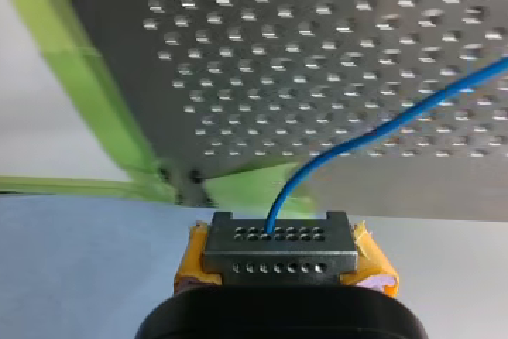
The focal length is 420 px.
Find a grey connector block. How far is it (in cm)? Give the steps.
Location: (281, 245)
Edge pixels: (203, 248), (356, 248)
Size in the image = 356 - 203 = 153 px
Actual size ~ 4.0 cm
Distance from the camera = focal length * actual size / size in the image = 420 * 4.0 / 153 = 11.0 cm
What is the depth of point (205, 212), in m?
0.384
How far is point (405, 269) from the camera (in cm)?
40.3
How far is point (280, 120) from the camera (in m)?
0.279
